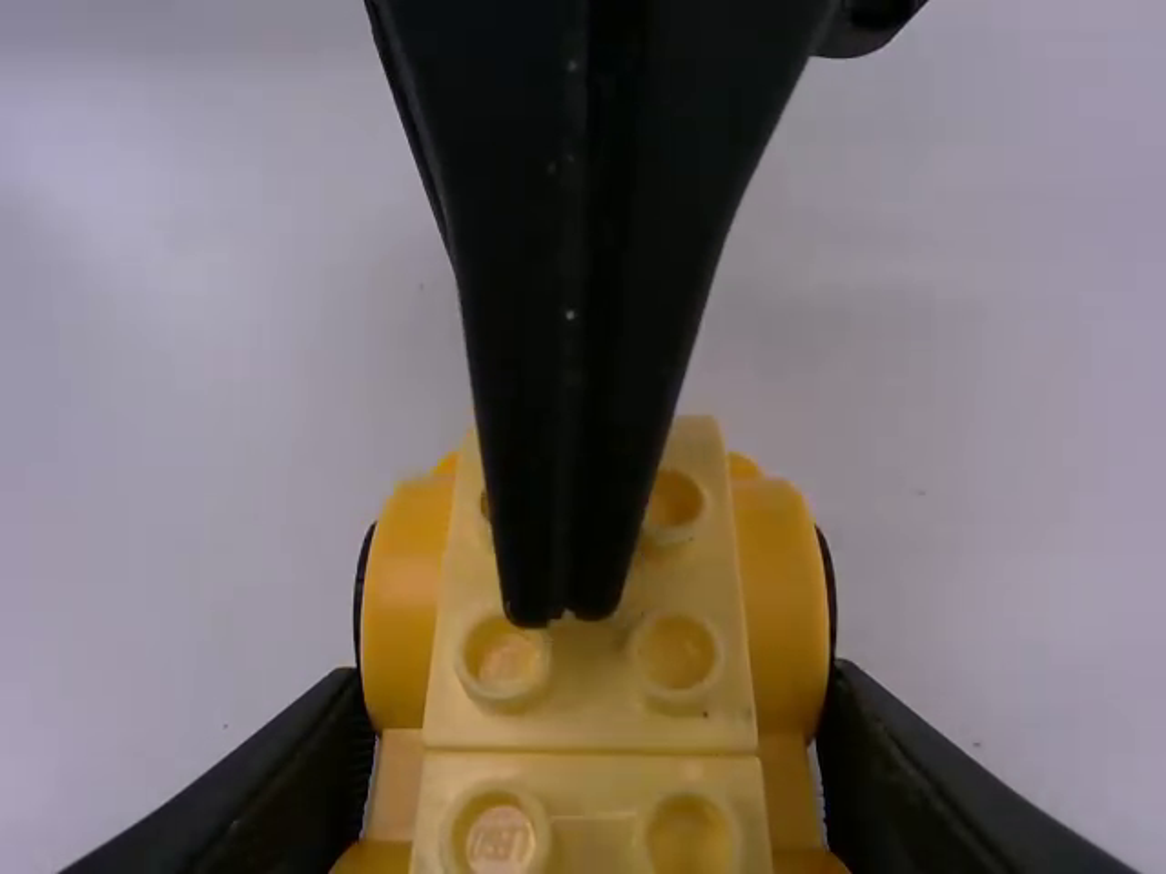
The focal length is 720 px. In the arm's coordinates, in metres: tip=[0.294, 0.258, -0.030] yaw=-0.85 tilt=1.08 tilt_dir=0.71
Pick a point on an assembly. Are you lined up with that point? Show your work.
Assembly: at (585, 794)
Where the gripper would land if lowered vertically: (590, 707)
Gap right in the picture ≈ -0.001 m
Gap up in the picture ≈ -0.016 m
Picture right, in the arm's axes = (cos(yaw), sin(yaw)) = (cos(-0.85), sin(-0.85)) = (0.660, -0.751)
Picture up, in the arm's axes = (-sin(yaw), cos(yaw)) = (0.751, 0.660)
Move = gap right · picture right + gap up · picture up = -0.001 · (0.660, -0.751) + (-0.016) · (0.751, 0.660) = (-0.013, -0.010) m
Target = tip + move = (0.294, 0.258) + (-0.013, -0.010) = (0.281, 0.248) m
Length of the move = √((-0.013)² + (-0.010)²) = 0.016 m
Lined up (within 0.02 m)? 0.016 < 0.02, so yes
